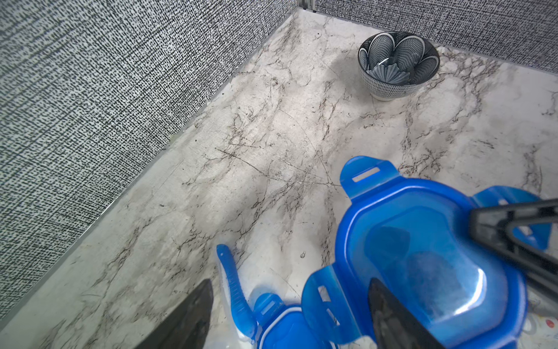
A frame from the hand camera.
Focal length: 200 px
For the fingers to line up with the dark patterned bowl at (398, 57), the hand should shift 19 cm to the right.
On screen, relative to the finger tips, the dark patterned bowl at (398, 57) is higher.
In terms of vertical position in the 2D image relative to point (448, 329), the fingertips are further up.
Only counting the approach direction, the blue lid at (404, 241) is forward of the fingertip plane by 2 cm.
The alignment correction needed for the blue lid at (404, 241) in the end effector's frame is 7 cm to the right and 1 cm up.
